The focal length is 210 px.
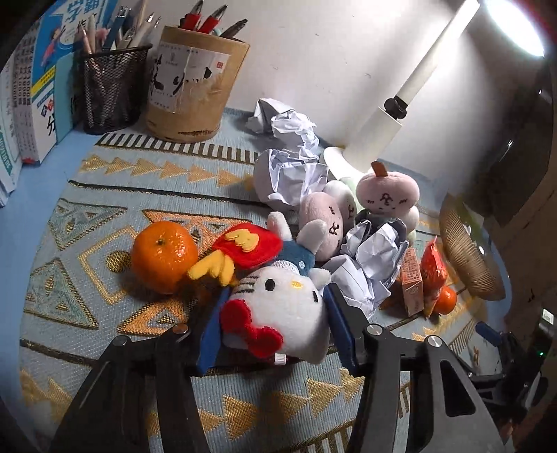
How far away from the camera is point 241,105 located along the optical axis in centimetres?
26.3

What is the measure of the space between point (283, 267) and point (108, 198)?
0.462ft

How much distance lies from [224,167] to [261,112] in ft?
0.336

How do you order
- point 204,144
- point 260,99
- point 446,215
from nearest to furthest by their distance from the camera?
point 204,144, point 260,99, point 446,215

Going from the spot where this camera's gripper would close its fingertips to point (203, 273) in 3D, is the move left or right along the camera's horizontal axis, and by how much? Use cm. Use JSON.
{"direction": "left", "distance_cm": 3.6}

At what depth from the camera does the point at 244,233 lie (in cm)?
12.3

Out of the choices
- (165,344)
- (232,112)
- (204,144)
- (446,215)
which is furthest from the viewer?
(446,215)

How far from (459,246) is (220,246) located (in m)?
0.370

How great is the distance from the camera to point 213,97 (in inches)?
6.80

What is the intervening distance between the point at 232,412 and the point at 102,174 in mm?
198

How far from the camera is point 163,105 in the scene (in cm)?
16.0

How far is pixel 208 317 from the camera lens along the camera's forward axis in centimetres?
8.3

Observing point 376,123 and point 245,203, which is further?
point 376,123

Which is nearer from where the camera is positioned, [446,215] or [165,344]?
[165,344]

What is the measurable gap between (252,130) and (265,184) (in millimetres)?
138

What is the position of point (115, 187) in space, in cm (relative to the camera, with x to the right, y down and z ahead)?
(-12.8, -3.6, 13.3)

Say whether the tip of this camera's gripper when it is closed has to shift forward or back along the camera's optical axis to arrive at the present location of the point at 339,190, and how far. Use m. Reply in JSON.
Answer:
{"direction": "forward", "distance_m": 0.045}

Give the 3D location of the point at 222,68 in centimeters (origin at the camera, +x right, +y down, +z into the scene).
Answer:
(-4.9, -15.0, 14.9)

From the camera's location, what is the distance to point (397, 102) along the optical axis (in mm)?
219

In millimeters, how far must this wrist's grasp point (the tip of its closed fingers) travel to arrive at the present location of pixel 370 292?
70

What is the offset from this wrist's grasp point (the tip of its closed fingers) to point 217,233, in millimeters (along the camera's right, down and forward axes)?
(-42, -35, 21)

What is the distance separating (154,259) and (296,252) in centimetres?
8.2

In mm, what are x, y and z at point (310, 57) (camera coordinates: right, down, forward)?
(47, -238, 215)

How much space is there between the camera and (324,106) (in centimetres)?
28.2

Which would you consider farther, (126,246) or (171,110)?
(171,110)

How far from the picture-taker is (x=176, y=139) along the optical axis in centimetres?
19.1

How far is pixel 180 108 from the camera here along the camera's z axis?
16.5 cm
